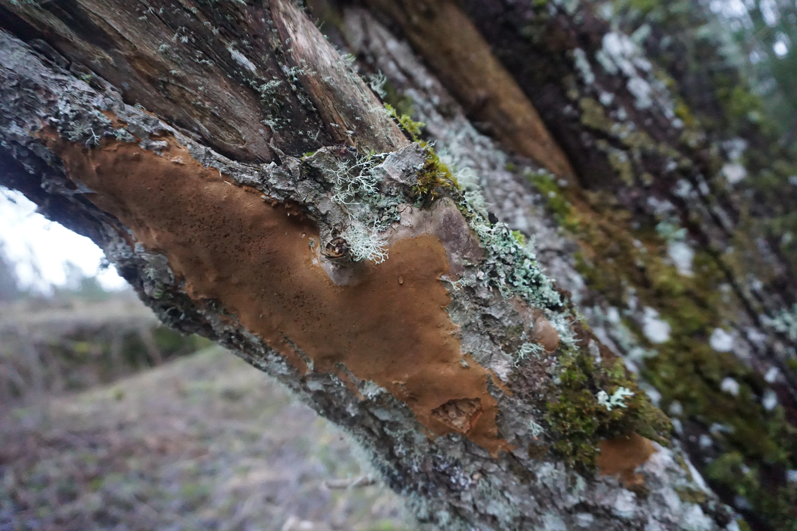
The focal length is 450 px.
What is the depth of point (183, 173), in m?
0.175
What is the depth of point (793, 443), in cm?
27.2
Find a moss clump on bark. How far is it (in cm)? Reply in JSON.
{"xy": [598, 414], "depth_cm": 19.8}
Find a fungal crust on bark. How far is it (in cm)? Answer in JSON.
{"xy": [293, 281], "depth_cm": 18.8}
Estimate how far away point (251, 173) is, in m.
0.180
